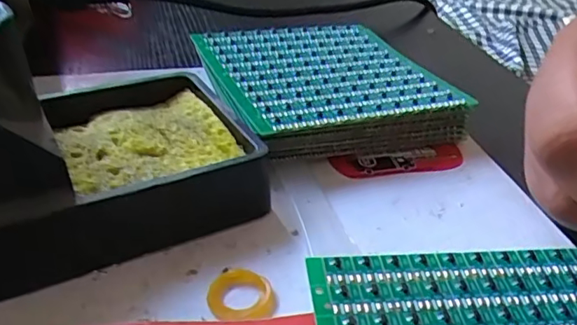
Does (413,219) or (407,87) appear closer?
(413,219)

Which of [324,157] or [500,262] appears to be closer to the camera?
[500,262]

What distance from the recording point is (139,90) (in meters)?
0.216

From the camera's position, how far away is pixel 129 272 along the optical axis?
0.166 m

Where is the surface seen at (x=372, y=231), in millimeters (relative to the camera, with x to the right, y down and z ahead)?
(28, 23, 187)

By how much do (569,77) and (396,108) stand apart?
8.4cm

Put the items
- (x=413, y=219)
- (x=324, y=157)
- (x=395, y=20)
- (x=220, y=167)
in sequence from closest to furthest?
(x=220, y=167), (x=413, y=219), (x=324, y=157), (x=395, y=20)

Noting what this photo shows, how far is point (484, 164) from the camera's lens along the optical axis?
225mm

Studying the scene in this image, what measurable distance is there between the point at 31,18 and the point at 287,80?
0.421ft

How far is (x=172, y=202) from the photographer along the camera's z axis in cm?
16.8

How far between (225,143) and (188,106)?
28mm

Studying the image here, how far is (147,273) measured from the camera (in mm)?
166

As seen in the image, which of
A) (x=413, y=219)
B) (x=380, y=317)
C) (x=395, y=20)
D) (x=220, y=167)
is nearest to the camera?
(x=380, y=317)

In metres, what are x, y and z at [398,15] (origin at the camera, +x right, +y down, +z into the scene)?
(0.076, -0.101, 0.384)

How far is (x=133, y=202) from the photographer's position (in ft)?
0.528

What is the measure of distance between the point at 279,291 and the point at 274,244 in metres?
0.021

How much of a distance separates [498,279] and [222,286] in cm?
7.9

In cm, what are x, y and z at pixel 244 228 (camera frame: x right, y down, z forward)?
(-1.5, 2.2, 18.6)

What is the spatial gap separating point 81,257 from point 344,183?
9.8cm

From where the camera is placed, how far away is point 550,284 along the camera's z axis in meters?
0.160

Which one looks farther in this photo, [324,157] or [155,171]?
[324,157]

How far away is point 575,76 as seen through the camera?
0.452 feet

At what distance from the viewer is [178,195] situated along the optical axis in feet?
0.552
